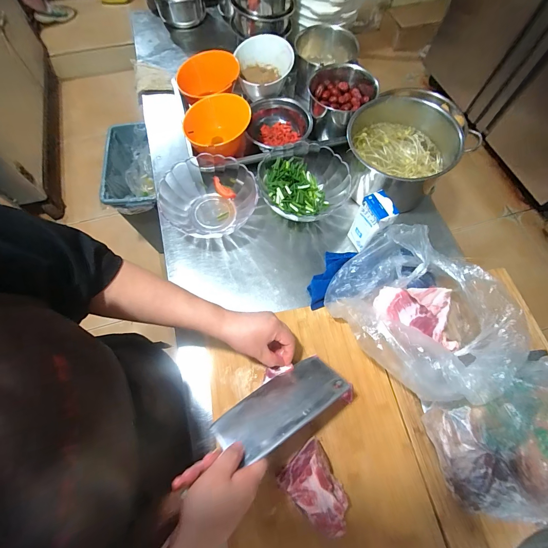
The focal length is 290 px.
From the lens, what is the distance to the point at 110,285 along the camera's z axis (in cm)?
35.6

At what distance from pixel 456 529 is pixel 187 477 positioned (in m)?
0.389

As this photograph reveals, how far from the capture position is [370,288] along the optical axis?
514 mm

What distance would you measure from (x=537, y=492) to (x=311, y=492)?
288mm

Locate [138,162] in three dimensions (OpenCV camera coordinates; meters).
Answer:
(-0.618, -0.506, 1.309)

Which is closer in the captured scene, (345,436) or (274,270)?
(345,436)

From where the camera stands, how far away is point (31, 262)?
258 millimetres

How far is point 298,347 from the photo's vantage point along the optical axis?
50.6 centimetres

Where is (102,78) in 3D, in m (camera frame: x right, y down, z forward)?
(-1.220, -1.387, 2.043)

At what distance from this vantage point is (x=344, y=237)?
2.088 feet

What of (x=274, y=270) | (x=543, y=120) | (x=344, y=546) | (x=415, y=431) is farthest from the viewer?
(x=543, y=120)

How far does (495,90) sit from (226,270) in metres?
2.477

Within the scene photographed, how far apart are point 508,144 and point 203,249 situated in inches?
91.15

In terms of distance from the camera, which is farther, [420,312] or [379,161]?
[379,161]

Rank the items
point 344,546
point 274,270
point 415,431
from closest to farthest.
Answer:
1. point 344,546
2. point 415,431
3. point 274,270

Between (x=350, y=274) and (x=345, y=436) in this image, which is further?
(x=350, y=274)

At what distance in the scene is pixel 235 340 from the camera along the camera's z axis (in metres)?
0.410

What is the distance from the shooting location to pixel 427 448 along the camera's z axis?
45.2cm

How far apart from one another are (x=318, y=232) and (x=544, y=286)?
5.923 ft

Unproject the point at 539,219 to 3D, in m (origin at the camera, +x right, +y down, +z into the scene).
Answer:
(1.653, -0.341, 1.796)

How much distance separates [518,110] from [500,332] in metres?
2.226

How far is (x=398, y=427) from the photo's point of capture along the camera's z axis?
0.463 m

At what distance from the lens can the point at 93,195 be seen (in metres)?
1.822
